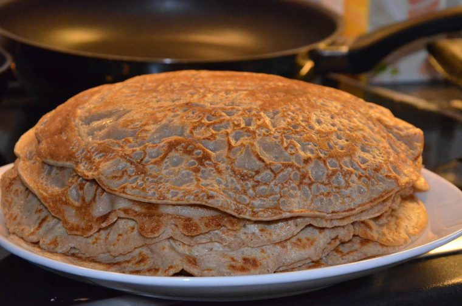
Seen from the camera, the pancake located at (233, 144) lies at a depth of 505 mm.
The estimated length of the pancake located at (233, 144) is 215 mm.
